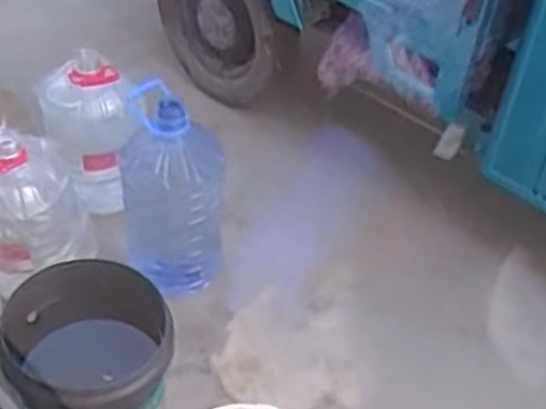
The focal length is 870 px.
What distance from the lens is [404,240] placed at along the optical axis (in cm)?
217.2

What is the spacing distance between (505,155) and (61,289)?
3.200 ft

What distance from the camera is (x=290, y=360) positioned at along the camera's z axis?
204.3 cm

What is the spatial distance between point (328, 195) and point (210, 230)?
489 mm

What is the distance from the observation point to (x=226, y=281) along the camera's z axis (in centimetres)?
218.0

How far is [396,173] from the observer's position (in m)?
2.221

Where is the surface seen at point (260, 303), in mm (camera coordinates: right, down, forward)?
(-33, 249, 2169)

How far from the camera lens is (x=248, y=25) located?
7.332 ft

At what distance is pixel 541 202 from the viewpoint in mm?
1881

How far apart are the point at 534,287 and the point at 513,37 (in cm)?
62.4

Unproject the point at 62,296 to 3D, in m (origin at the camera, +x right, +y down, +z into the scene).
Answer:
(-0.417, 0.183, 1.674)

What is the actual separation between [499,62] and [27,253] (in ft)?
3.467

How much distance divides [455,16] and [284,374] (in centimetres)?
85.6

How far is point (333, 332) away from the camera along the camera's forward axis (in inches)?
82.35

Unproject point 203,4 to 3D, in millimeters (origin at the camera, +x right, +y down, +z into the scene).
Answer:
(-188, -523, 2336)

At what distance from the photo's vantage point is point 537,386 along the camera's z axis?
188.2 cm

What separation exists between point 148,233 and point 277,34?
1.912ft

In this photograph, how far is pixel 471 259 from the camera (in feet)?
7.008
